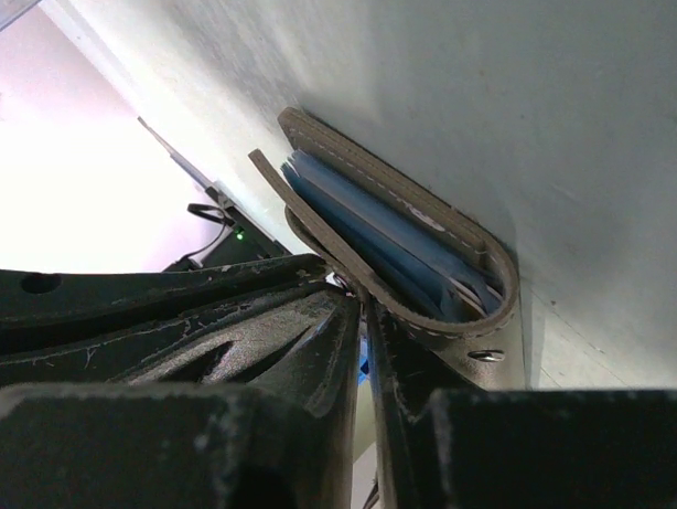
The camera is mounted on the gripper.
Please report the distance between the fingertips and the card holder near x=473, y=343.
63 millimeters
